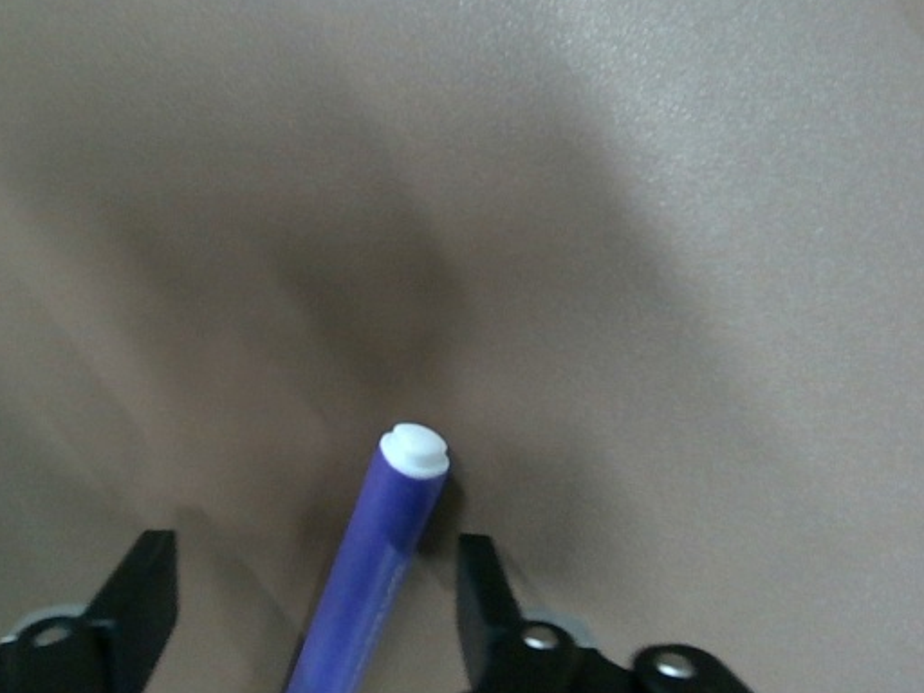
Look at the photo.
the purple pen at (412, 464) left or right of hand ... right
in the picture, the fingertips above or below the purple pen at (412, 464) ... below
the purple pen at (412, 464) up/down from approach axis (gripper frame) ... 3.3 cm up
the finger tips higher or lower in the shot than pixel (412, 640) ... higher
